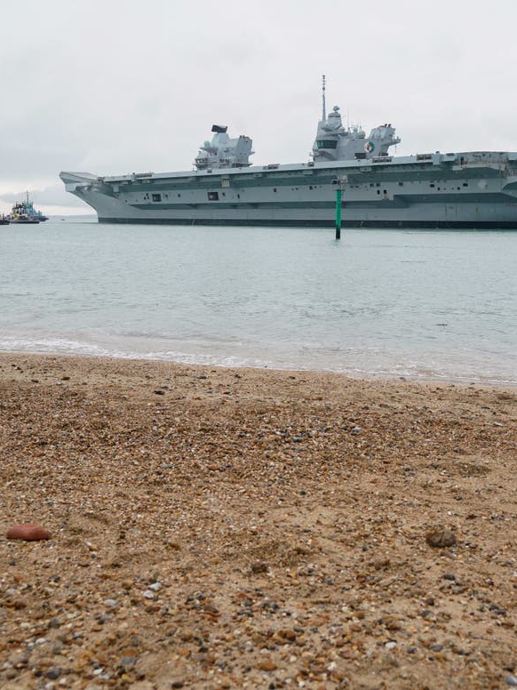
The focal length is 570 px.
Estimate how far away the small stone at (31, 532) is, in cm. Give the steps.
Edges: (6, 531), (52, 535)
Real size ≈ 25.6 cm
Apparent size = √((52 − 6)² + (535 − 531)²) = 46 px
Distance from the camera = focal length × real size / apparent size = 570 × 25.6 / 46 = 317.2 cm
